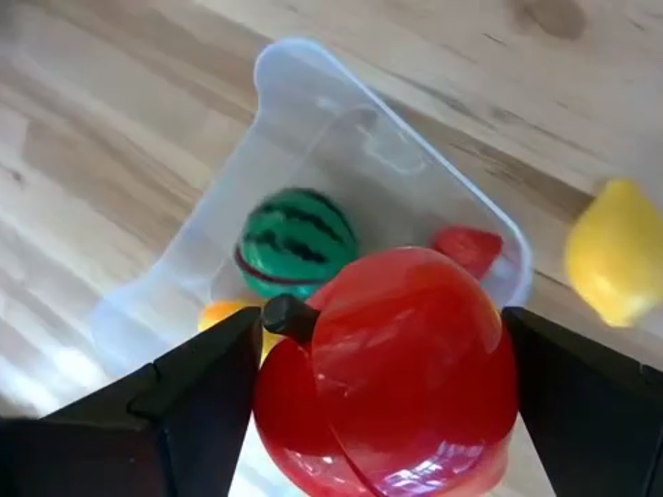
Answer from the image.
(1) xyz of the yellow lemon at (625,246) relative to the camera, in m, axes x right, y down, z forward.
Solution: (0.110, -0.002, 0.178)
(2) What would the camera-frame (x right, y down, z forward) coordinates of the dark green melon be, in m, if you shifted the origin to the gripper's fingertips?
Solution: (-0.035, -0.023, 0.107)
